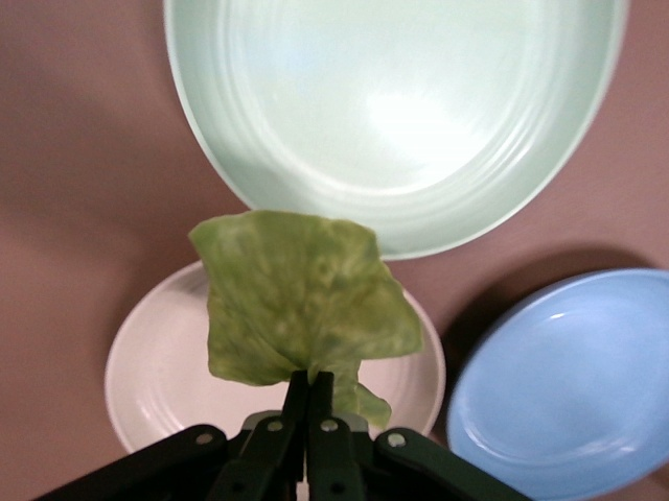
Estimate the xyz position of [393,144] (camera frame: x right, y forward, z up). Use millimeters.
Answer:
(28, 206, 56)

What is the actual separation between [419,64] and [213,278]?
0.452ft

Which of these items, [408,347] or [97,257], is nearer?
[408,347]

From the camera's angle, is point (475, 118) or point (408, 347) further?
point (475, 118)

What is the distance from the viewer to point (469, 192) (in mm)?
213

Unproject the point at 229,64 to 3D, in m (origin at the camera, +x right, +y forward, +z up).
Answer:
(-0.048, 0.177, 0.084)

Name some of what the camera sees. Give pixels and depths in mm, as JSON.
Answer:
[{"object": "lettuce", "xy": [299, 307], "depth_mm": 147}, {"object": "beige plate", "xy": [157, 375], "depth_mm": 238}, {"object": "green plate", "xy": [397, 103], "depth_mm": 199}, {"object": "blue plate", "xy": [564, 385], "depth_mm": 284}]

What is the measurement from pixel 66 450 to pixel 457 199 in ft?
0.960

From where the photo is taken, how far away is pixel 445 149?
0.690 ft

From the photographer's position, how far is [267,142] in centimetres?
19.3

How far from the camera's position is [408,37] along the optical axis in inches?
7.36

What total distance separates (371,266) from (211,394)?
16.2cm

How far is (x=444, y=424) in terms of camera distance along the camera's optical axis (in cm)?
29.1

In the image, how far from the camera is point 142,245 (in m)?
0.218

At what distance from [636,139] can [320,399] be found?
225 millimetres

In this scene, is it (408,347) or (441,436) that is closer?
(408,347)

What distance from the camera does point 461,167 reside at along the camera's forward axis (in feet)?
0.699

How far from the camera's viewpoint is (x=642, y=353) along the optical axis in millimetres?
280
